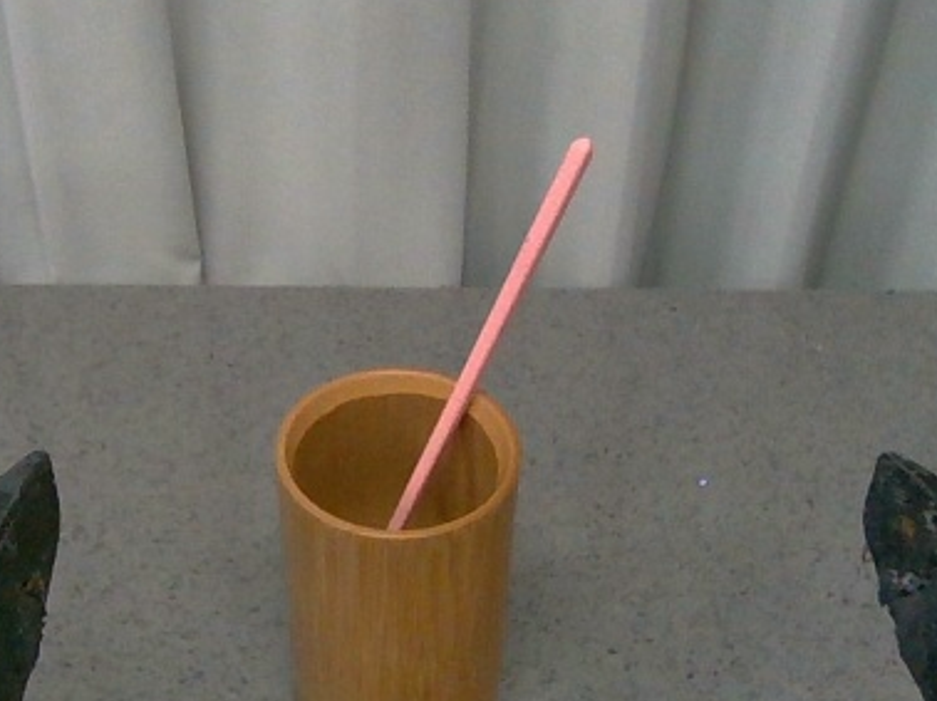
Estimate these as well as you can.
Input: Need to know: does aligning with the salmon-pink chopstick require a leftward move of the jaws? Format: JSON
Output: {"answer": false}
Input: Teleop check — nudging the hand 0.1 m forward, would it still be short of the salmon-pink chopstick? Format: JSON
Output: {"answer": true}
